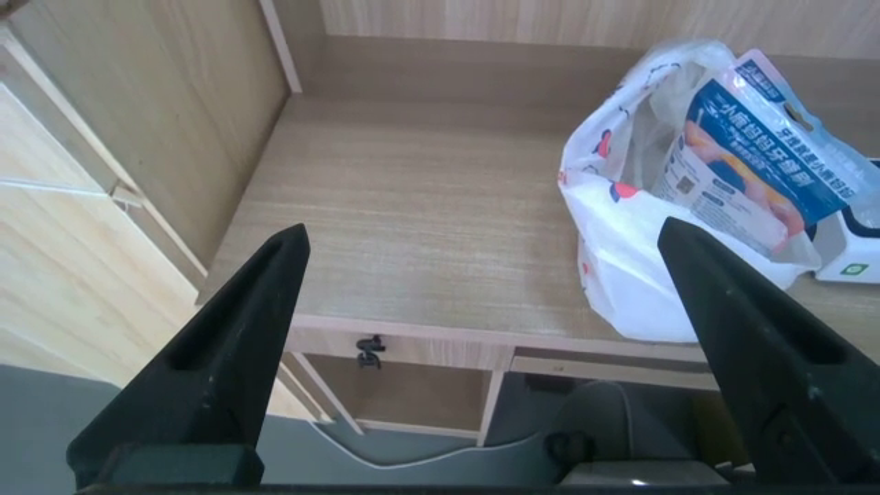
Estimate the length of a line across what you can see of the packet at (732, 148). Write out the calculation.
Actual span ~ 13.8 cm
Endpoints: (690, 106), (809, 226)
Span in pixels = sqrt((809 - 690)**2 + (226 - 106)**2) = 169 px
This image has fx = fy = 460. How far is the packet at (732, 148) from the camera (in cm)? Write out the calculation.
Distance from the camera = focal length * actual span / span in pixels = 460 * 13.8 / 169 = 37.6 cm
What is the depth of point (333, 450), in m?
1.038
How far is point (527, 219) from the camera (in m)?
0.495
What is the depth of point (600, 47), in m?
0.676
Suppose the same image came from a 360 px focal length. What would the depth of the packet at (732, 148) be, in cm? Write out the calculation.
Distance from the camera = focal length * actual span / span in pixels = 360 * 13.8 / 169 = 29.4 cm
